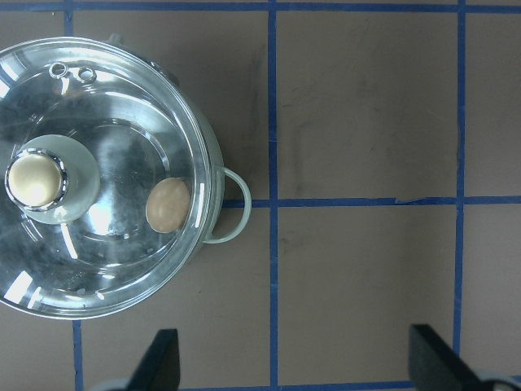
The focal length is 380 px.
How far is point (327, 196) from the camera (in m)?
0.466
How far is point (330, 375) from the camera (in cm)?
47.8
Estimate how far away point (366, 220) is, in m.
0.470
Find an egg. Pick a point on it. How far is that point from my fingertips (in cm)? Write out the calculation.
Where the fingertips would meet: pixel (290, 334), depth ≈ 16.0 cm
Egg: pixel (168, 199), depth ≈ 37.0 cm
Forward = object depth - fingertip depth = 37.0 - 16.0 = 21.0 cm
Right of the fingertips ≈ -10.6 cm
Down from the fingertips ≈ -5.4 cm
Straight-line distance = sqrt(forward^2 + right^2 + down^2) = sqrt(21.0^2 + (-10.6)^2 + (-5.4)^2) = 24.1 cm
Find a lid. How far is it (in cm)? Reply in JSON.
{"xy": [96, 128], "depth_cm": 36.9}
